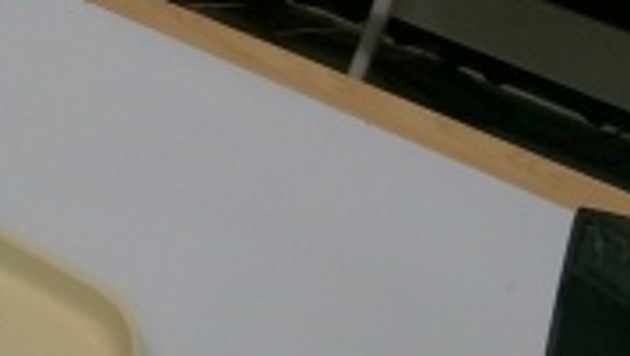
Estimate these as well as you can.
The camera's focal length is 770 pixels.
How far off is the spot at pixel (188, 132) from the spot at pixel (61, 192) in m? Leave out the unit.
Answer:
0.090
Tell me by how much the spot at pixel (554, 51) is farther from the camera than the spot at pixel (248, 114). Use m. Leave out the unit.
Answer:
1.261
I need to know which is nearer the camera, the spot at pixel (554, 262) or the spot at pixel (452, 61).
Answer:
spot at pixel (554, 262)
